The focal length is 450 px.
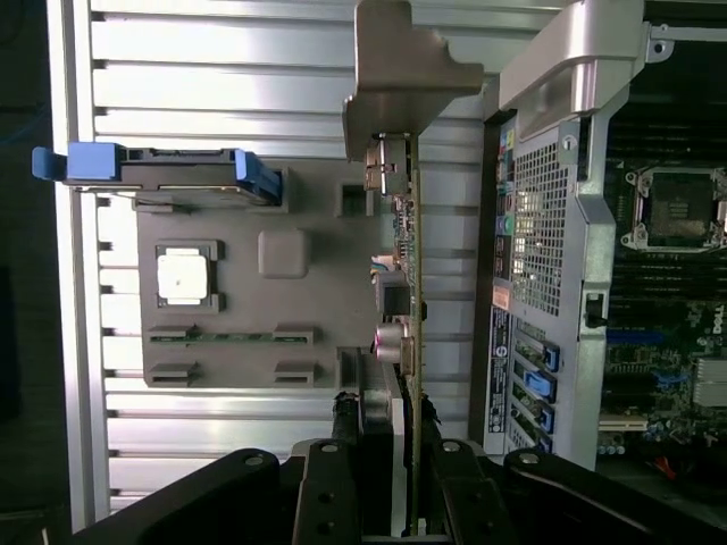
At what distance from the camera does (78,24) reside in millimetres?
388

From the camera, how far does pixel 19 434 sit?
1.293 metres

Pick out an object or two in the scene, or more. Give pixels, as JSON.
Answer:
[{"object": "gpu", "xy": [411, 267]}]

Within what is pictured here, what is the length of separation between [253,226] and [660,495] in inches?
16.46

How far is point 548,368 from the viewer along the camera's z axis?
28.9 centimetres

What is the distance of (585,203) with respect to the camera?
25.6 centimetres

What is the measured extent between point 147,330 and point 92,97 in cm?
21.4

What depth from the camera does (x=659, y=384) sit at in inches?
15.97

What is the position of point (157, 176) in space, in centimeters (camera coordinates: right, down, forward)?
(-11.5, -5.7, 25.0)

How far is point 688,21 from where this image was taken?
238 millimetres

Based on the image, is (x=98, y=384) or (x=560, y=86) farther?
(x=98, y=384)

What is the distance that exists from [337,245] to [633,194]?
0.268 metres

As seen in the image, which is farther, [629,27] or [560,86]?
[560,86]

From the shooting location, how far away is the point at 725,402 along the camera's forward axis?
41.5cm

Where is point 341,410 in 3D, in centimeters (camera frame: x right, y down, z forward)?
(-0.6, 4.0, 13.5)

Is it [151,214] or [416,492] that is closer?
[416,492]

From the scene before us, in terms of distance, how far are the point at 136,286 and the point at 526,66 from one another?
14.52 inches

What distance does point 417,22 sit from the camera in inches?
15.39
